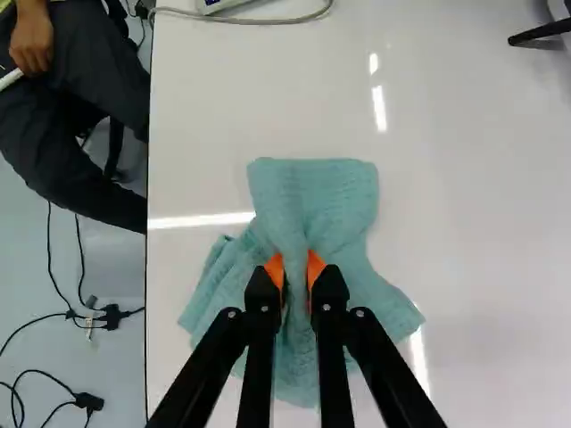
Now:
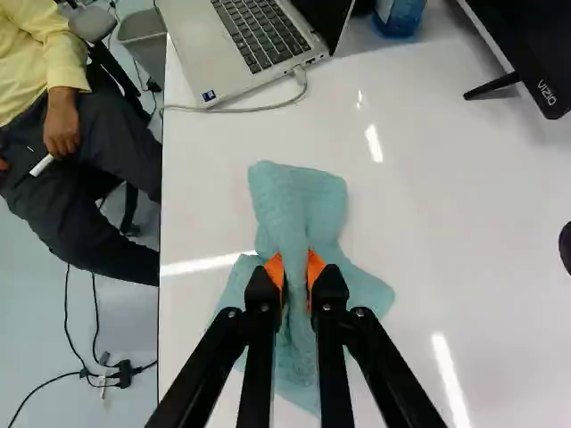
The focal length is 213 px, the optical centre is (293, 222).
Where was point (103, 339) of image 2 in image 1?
[89, 282]
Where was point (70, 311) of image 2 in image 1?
[54, 253]
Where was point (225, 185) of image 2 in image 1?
[226, 111]
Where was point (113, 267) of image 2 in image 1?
[97, 209]
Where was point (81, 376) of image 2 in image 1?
[67, 317]
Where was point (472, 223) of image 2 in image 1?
[499, 182]
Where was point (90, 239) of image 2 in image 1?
[70, 176]
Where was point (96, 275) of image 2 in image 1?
[80, 217]
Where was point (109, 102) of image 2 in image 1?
[90, 19]
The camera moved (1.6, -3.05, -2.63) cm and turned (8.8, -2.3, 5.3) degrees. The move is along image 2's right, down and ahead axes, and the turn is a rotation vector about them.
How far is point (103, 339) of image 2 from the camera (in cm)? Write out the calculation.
In image 1: (89, 282)
Lens distortion: small
Corrected for the turn = (89, 282) rotated by (-8.8, 2.3, -5.3) degrees = (101, 335)
Disparity in y = 335 - 339 = -4 px, too small to triangulate
Depth ≈ 100.3 cm
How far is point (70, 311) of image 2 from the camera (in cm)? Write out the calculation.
In image 1: (54, 253)
Lens distortion: too large to triangulate
Depth ≈ 105.7 cm
